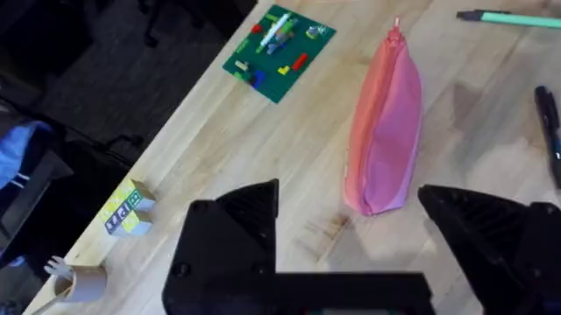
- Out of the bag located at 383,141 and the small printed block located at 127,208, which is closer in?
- The bag.
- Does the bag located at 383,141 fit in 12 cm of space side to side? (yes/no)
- Yes.
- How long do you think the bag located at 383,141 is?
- Roughly 23.4 cm.
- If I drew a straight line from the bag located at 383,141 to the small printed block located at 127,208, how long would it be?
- Roughly 44.6 cm.
